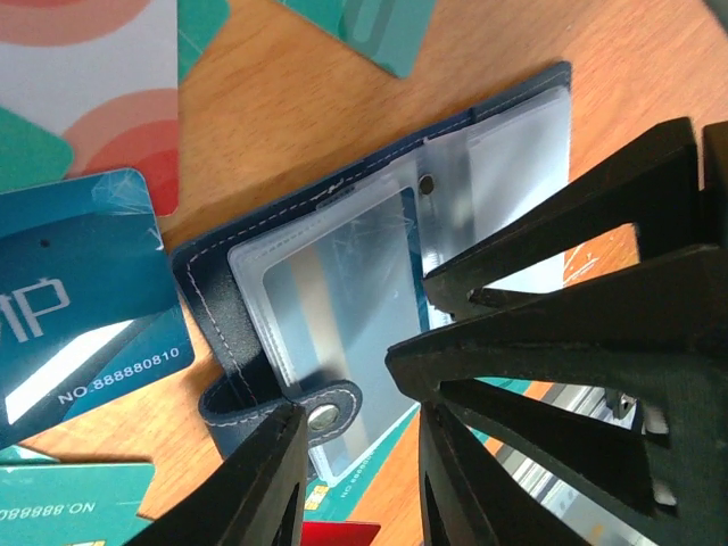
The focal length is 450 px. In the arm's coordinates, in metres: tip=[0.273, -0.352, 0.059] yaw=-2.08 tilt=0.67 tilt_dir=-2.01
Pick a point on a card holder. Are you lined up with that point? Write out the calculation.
Card holder: at (241, 273)
Where the gripper would land, going straight down: (291, 359)
Gap right in the picture ≈ -0.009 m
Gap up in the picture ≈ 0.027 m
Picture right, in the arm's axes = (cos(yaw), sin(yaw)) = (cos(-2.08), sin(-2.08)) = (-0.487, -0.873)
Picture up, in the arm's axes = (-sin(yaw), cos(yaw)) = (0.873, -0.487)
Move = gap right × picture right + gap up × picture up = -0.009 × (-0.487, -0.873) + 0.027 × (0.873, -0.487) = (0.028, -0.005) m
New position = tip + move = (0.273, -0.352) + (0.028, -0.005) = (0.301, -0.357) m
Length of the move = √(0.028² + (-0.005)²) = 0.028 m
Lined up (within 0.02 m)? 0.028 ≥ 0.02, so no
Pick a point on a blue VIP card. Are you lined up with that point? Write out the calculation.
Blue VIP card: at (92, 323)
Where the gripper would land, going straight down: (291, 359)
Gap right in the picture ≈ -0.040 m
Gap up in the picture ≈ 0.019 m
Picture right, in the arm's axes = (cos(yaw), sin(yaw)) = (cos(-2.08), sin(-2.08)) = (-0.487, -0.873)
Picture up, in the arm's axes = (-sin(yaw), cos(yaw)) = (0.873, -0.487)
Move = gap right × picture right + gap up × picture up = -0.040 × (-0.487, -0.873) + 0.019 × (0.873, -0.487) = (0.036, 0.026) m
New position = tip + move = (0.273, -0.352) + (0.036, 0.026) = (0.309, -0.326) m
Length of the move = √(0.036² + 0.026²) = 0.044 m
Lined up (within 0.02 m)? 0.044 ≥ 0.02, so no
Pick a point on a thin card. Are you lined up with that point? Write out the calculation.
Thin card: at (382, 29)
Where the gripper would land, going straight down: (291, 359)
Gap right in the picture ≈ 0.040 m
Gap up in the picture ≈ 0.081 m
Picture right, in the arm's axes = (cos(yaw), sin(yaw)) = (cos(-2.08), sin(-2.08)) = (-0.487, -0.873)
Picture up, in the arm's axes = (-sin(yaw), cos(yaw)) = (0.873, -0.487)
Move = gap right × picture right + gap up × picture up = 0.040 × (-0.487, -0.873) + 0.081 × (0.873, -0.487) = (0.051, -0.074) m
New position = tip + move = (0.273, -0.352) + (0.051, -0.074) = (0.324, -0.426) m
Length of the move = √(0.051² + (-0.074)²) = 0.090 m
Lined up (within 0.02 m)? 0.090 ≥ 0.02, so no
